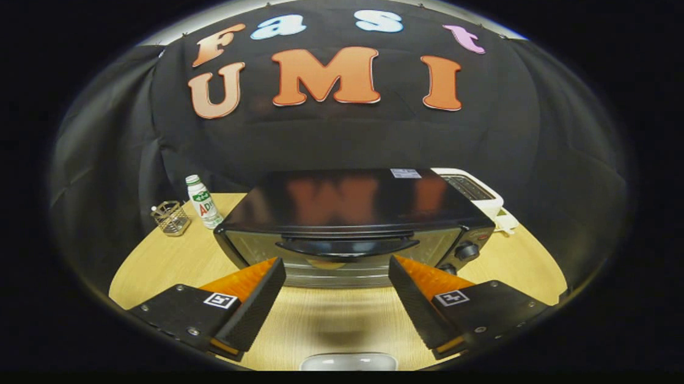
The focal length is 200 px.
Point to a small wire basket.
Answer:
(172, 217)

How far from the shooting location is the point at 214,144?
0.86m

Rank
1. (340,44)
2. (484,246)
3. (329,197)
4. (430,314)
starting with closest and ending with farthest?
(430,314)
(329,197)
(484,246)
(340,44)

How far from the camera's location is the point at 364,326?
261 millimetres

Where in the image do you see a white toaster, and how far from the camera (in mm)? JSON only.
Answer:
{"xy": [478, 193], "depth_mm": 427}

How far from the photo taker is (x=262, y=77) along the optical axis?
675 millimetres

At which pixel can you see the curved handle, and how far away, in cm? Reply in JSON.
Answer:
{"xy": [347, 247], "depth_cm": 22.3}

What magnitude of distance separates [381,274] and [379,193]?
0.16 m

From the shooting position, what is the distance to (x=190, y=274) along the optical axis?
0.35 metres

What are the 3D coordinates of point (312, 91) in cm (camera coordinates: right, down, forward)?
(-11.9, -47.4, 71.4)

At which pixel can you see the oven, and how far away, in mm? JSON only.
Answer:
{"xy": [356, 221], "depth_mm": 246}

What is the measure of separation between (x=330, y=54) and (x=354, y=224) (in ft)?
2.56

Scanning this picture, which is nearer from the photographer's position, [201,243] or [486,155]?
[201,243]

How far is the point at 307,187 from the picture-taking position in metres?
0.35

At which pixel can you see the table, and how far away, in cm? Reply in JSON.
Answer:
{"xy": [319, 325], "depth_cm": 26.6}

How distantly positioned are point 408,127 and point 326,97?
0.37m

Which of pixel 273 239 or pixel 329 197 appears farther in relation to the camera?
pixel 329 197

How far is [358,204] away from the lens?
28.6cm

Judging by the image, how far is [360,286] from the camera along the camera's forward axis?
1.089 ft

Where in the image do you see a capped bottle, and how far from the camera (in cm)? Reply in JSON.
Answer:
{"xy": [203, 202], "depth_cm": 49.8}

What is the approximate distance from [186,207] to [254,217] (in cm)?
69.8

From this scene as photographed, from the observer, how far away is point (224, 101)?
72.9 centimetres

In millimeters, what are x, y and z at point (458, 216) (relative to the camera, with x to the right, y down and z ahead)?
(161, 38, 241)
